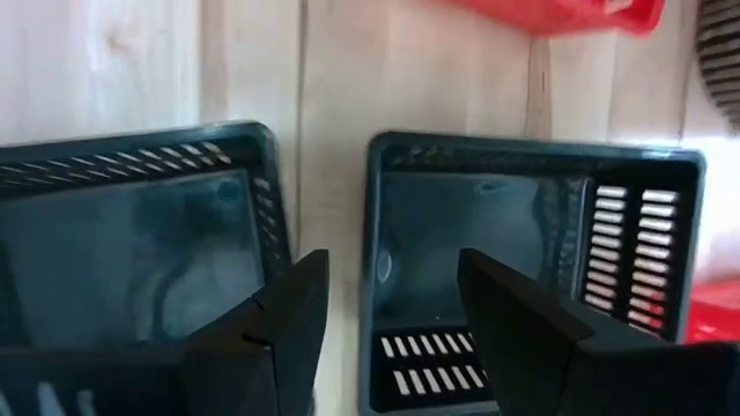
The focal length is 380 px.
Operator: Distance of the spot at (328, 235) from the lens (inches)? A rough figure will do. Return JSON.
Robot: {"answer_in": 7}
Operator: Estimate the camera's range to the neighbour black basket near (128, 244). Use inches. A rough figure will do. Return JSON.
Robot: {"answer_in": 7}
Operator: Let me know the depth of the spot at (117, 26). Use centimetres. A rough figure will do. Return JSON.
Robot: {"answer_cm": 16}
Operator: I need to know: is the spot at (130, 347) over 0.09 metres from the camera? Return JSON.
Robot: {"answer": true}
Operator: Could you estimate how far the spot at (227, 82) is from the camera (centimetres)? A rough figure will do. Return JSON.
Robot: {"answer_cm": 17}
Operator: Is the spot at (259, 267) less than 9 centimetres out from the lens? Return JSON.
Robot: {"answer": false}
